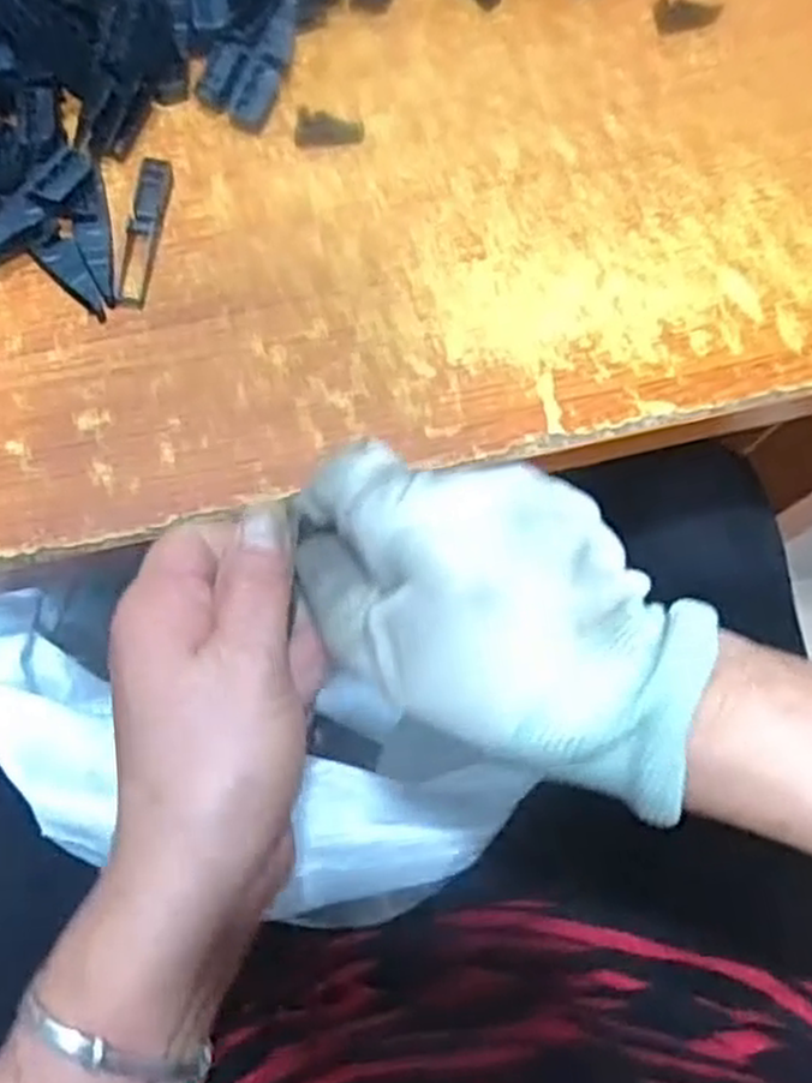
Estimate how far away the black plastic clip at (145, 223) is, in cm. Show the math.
Opposite edges: (161, 158), (127, 307)
Actual span ≈ 6.5 cm
Span in pixels = √((161 − 127)² + (307 − 158)²) = 153 px
Focal length ≈ 960 px
Distance = focal length × actual span ÷ span in pixels = 960 × 6.5 ÷ 153 = 40.8 cm
